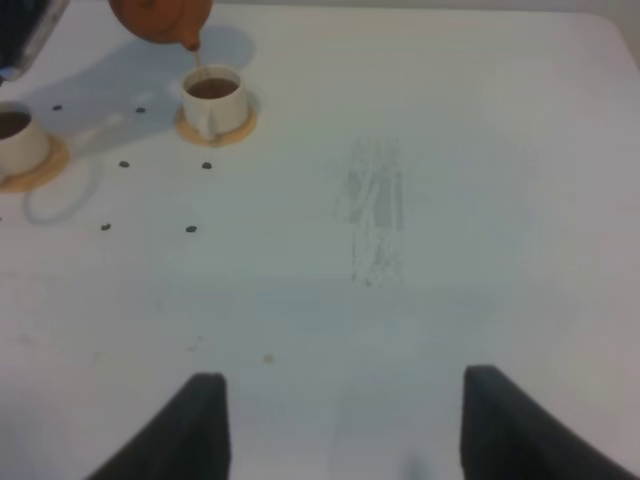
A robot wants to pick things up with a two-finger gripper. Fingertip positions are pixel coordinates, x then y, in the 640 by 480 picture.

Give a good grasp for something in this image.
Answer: [[172, 116], [260, 105]]

